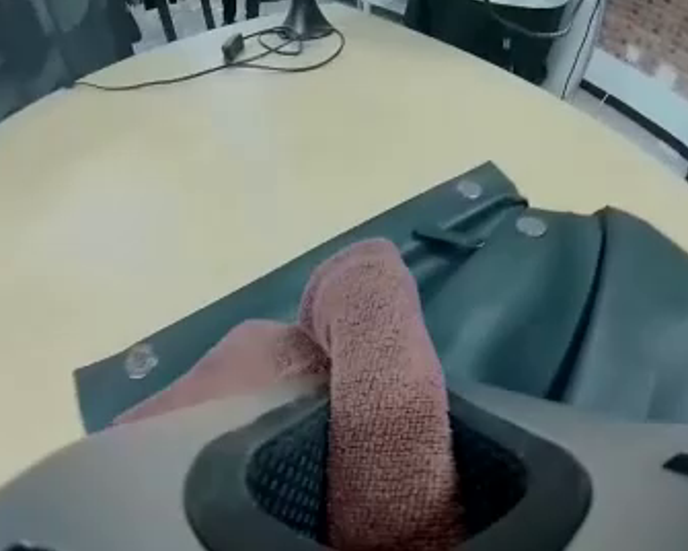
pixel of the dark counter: not in this picture
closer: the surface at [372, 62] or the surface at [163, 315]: surface at [163, 315]
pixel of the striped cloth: not in the image
